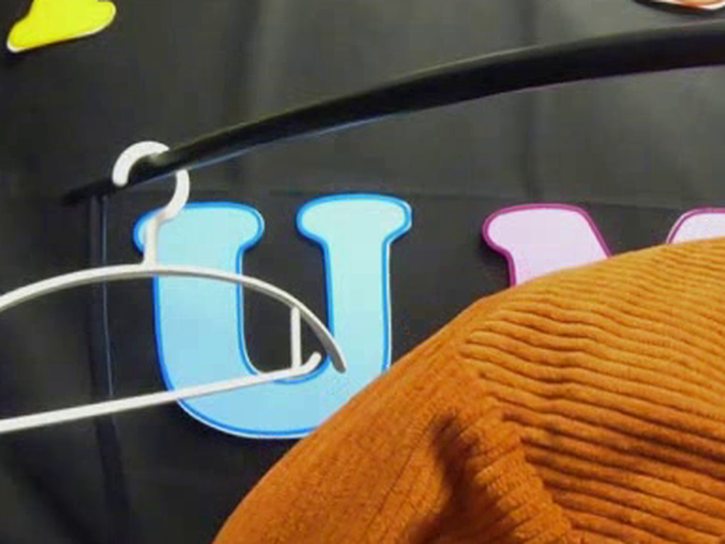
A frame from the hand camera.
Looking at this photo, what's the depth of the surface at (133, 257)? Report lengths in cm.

70.5 cm.

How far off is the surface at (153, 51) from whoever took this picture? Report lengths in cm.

73.2 cm.

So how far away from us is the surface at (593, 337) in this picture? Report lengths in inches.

4.1 in.

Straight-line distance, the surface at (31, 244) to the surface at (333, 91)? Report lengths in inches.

17.7 in.

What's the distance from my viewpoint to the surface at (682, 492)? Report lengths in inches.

3.2 in.

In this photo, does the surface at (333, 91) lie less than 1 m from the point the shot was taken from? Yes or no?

Yes.

